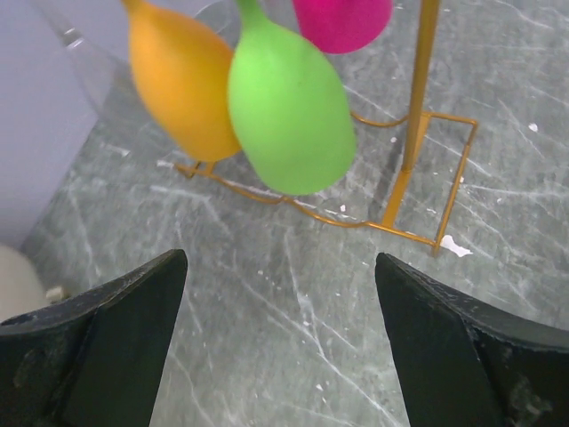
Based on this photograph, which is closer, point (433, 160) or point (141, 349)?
point (141, 349)

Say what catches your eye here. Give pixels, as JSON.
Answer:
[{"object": "rack", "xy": [417, 133]}, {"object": "orange glass", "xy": [179, 84]}, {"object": "green glass", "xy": [289, 110]}]

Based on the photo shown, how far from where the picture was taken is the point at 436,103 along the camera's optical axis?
44.9cm

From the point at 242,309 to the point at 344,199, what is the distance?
0.183 meters

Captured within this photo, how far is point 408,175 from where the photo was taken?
378mm

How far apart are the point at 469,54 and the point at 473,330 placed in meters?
0.499

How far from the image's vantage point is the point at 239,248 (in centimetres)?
44.7

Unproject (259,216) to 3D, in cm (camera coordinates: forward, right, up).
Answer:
(45.5, -3.2, -0.1)

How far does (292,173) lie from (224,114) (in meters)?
0.067

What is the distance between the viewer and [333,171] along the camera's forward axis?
0.236m

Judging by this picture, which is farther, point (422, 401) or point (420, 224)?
point (420, 224)

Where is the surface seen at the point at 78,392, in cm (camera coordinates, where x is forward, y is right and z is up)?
(7.6, -4.5, -3.9)

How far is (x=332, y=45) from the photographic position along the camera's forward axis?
0.951 ft

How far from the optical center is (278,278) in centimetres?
42.2

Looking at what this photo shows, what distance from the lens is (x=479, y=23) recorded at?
1.552ft

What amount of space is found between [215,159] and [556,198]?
36.7 cm

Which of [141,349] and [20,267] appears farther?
[20,267]

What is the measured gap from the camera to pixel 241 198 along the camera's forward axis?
18.53 inches
